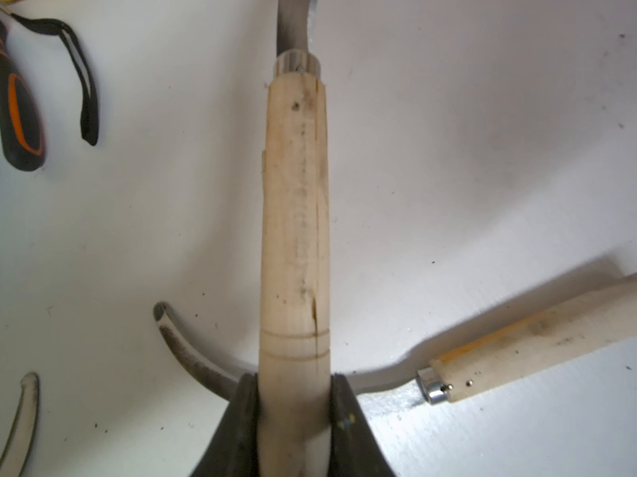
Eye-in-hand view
- Which is at a greater distance from the camera, pixel (556, 326) or pixel (321, 369)? Reply in plain English.
- pixel (556, 326)
- how far away is pixel (31, 33) from the camera in this shot
Answer in centimeters. Reply in plain English.
- Looks like 17.0 centimetres.
- Camera distance of pixel (309, 84) in centimeters? Reply in plain English.
- I'd estimate 8.5 centimetres.
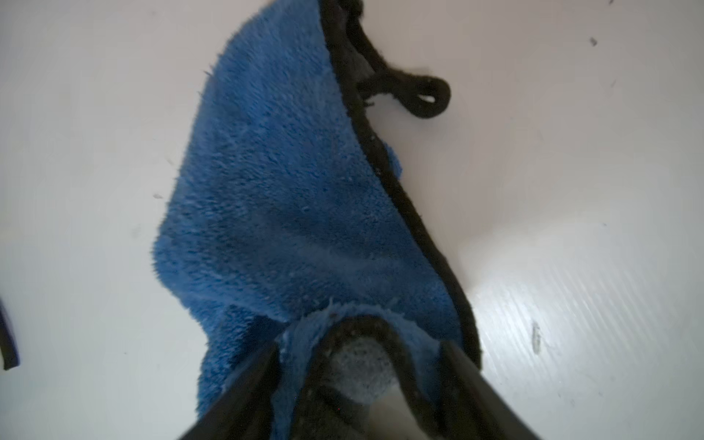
- Which is at a greater distance from the camera, pixel (368, 77) or pixel (106, 158)? Reply in plain English.
- pixel (106, 158)
- how far away is pixel (611, 30) from the camera in this shot
Answer in centimeters. Reply in plain English.
- Looks like 10.6 centimetres.
- Camera distance of pixel (388, 81) in centimeters? Reply in plain English.
- I'd estimate 11.7 centimetres.
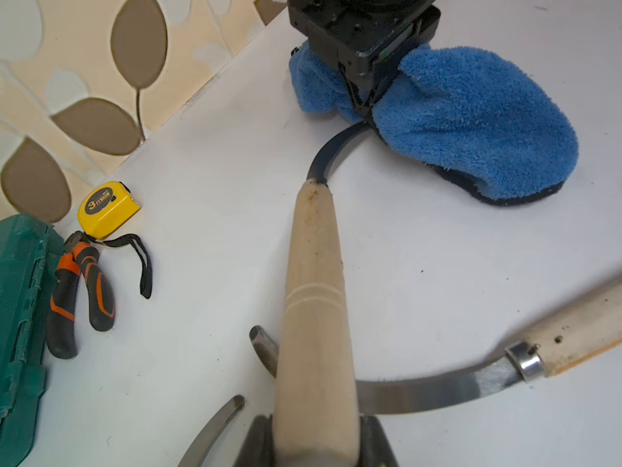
- Which is at a greater distance from the camera, pixel (532, 410) or pixel (398, 143)? Reply in plain English.
- pixel (398, 143)
- how far away is pixel (211, 1) from the camera in this shot
Answer in centimeters. Reply in plain English.
- Looks like 50.2 centimetres.
- Camera distance of pixel (77, 253) in centimeters? Reply in plain English.
- I'd estimate 33.3 centimetres.
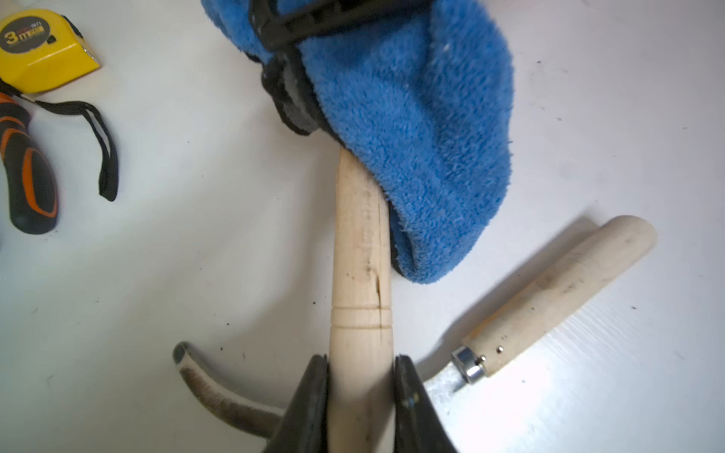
- Which is at a greater distance from the camera, pixel (252, 225) or pixel (319, 97)? Reply in plain English.
- pixel (252, 225)
- how far away is pixel (603, 277) from the camera in this shot
Answer in centimeters. Reply in plain English.
- Looks like 13.6 centimetres.
- Camera distance of pixel (111, 288) in centimeters? Reply in plain English.
- I'd estimate 15.6 centimetres.
